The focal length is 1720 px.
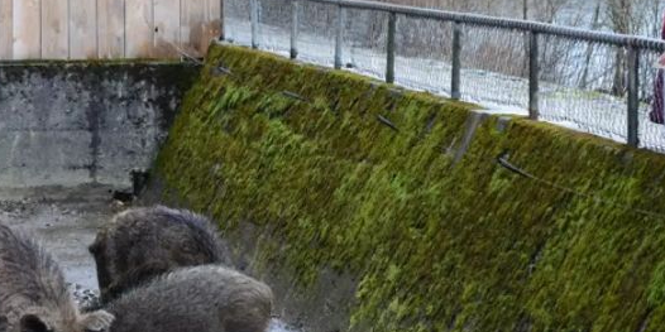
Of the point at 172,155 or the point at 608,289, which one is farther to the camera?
the point at 172,155

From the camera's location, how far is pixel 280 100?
15.5 metres

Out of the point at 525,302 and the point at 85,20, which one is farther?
the point at 85,20

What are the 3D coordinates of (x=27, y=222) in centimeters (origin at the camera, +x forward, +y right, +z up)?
(1775, -314, -59)

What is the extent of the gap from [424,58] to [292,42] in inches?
137

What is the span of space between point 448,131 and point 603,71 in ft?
5.97

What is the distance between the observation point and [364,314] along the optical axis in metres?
11.7

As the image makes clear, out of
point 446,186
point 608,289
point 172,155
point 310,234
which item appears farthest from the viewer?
point 172,155

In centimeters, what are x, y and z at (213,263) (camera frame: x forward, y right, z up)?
(1194, -83, -68)

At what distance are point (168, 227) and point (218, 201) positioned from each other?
3611 millimetres

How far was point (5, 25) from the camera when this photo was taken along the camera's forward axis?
62.4ft

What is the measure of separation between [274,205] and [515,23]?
3977mm

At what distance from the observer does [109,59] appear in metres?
19.3

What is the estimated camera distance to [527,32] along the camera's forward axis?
1064cm

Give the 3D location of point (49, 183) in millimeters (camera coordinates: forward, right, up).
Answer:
(18890, -3092, -194)

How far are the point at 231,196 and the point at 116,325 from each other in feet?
16.9

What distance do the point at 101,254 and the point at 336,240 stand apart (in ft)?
5.64

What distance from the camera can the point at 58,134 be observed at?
1898 centimetres

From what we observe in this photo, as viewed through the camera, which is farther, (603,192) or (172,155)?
(172,155)

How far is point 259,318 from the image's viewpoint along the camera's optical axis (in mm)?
10598

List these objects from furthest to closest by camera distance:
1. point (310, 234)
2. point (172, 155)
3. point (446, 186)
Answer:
point (172, 155) > point (310, 234) > point (446, 186)

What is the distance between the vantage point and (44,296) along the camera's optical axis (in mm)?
9084

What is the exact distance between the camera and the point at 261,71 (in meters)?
16.4
